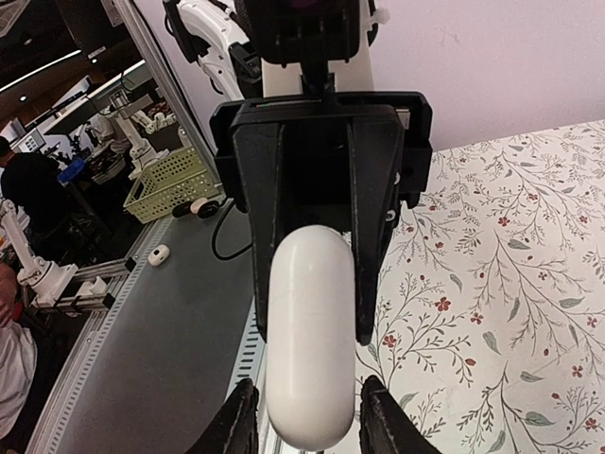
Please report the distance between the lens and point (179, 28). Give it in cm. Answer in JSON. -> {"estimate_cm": 35.0}
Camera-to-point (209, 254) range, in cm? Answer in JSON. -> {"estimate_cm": 60.8}
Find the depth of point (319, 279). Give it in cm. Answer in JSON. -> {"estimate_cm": 8.1}
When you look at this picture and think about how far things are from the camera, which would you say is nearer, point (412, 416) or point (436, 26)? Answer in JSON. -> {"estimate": "point (412, 416)"}
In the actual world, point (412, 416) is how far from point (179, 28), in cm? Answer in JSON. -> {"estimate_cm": 52.9}
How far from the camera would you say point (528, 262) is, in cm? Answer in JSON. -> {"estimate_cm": 33.4}
